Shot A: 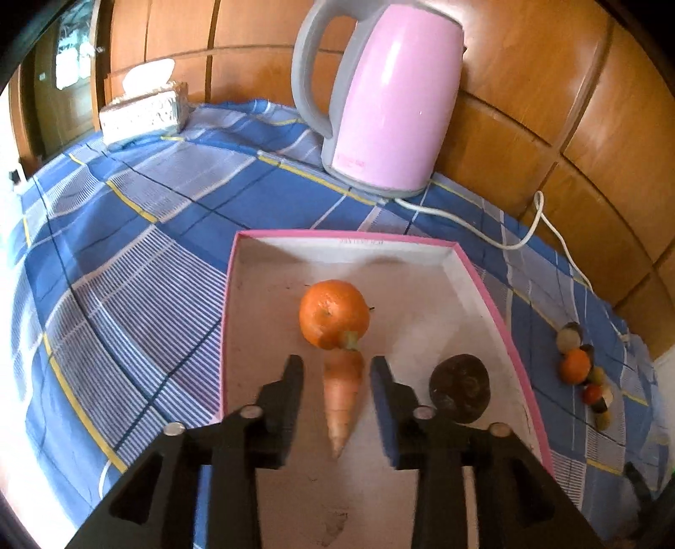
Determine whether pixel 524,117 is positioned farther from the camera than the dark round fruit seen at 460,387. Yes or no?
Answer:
Yes.
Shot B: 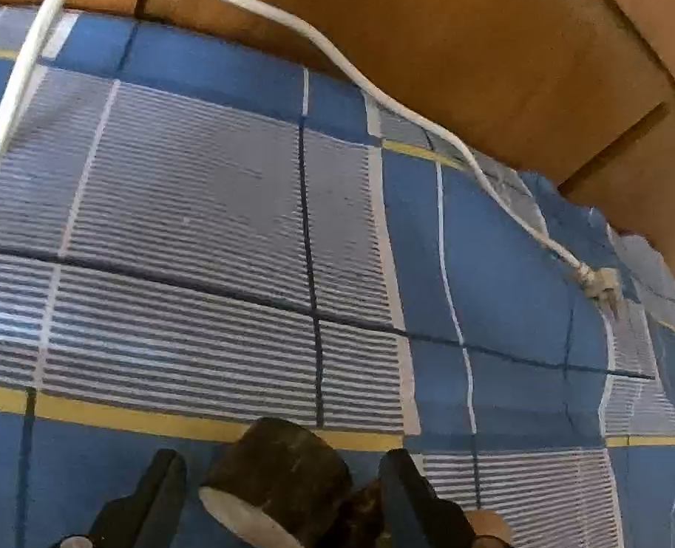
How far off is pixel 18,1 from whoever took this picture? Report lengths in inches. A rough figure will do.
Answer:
7
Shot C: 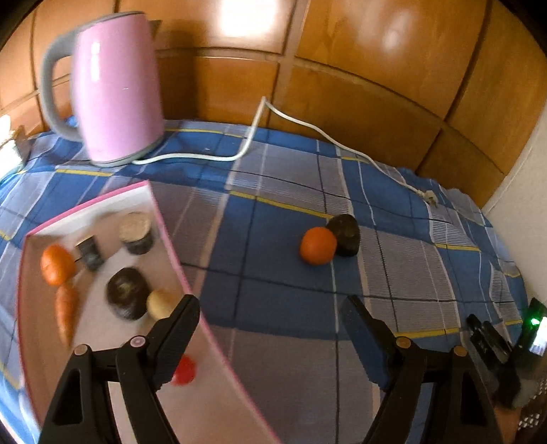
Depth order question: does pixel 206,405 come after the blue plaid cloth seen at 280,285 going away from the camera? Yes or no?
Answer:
No.
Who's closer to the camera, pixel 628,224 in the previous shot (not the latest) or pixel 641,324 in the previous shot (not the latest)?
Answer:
pixel 641,324 in the previous shot (not the latest)
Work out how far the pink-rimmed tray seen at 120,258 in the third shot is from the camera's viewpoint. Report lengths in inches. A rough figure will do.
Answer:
7
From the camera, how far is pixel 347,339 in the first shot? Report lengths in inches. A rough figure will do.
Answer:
5
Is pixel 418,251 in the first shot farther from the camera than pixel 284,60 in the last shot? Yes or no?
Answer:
No.
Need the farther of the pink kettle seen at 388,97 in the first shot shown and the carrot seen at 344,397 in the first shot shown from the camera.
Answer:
pink kettle
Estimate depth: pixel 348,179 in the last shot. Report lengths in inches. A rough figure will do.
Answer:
13
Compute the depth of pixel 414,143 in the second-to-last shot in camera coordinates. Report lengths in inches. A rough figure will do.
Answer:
10
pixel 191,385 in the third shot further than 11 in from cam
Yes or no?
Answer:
No.
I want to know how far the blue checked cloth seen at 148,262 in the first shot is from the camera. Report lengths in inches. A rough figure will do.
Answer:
7
